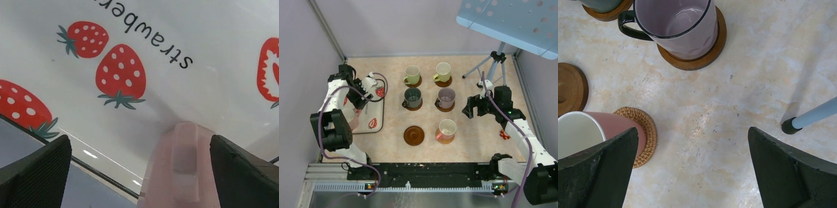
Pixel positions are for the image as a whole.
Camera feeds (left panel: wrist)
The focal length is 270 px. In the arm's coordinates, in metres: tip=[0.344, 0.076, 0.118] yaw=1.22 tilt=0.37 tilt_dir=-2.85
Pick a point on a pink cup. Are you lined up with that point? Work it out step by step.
Pink cup: at (180, 200)
Where the gripper would land: (165, 72)
Offset right in the picture ~ 0.026 m
Offset up in the picture ~ -0.044 m
Picture right, in the arm's axes = (cos(yaw), sin(yaw)) = (cos(1.22), sin(1.22)) = (0.344, 0.939)
Picture up, in the arm's axes = (-sin(yaw), cos(yaw)) = (-0.939, 0.344)
Move = offset right * picture right + offset up * picture up = 0.026 * (0.344, 0.939) + (-0.044) * (-0.939, 0.344) = (0.050, 0.009) m
Goal = tip + move = (0.344, 0.076) + (0.050, 0.009) = (0.394, 0.085) m
Distance to move = sqrt(0.050**2 + 0.009**2) = 0.051 m
Lined up (within 0.02 m)? 0.051 >= 0.02, so no
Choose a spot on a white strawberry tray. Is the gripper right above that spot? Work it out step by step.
White strawberry tray: at (245, 16)
Where the gripper would land: (165, 72)
Offset right in the picture ~ 0.054 m
Offset up in the picture ~ 0.050 m
Picture right, in the arm's axes = (cos(yaw), sin(yaw)) = (cos(1.22), sin(1.22)) = (0.344, 0.939)
Picture up, in the arm's axes = (-sin(yaw), cos(yaw)) = (-0.939, 0.344)
Move = offset right * picture right + offset up * picture up = 0.054 * (0.344, 0.939) + 0.050 * (-0.939, 0.344) = (-0.028, 0.068) m
Goal = tip + move = (0.344, 0.076) + (-0.028, 0.068) = (0.316, 0.144) m
Distance to move = sqrt((-0.028)**2 + 0.068**2) = 0.074 m
Lined up (within 0.02 m)? 0.074 >= 0.02, so no
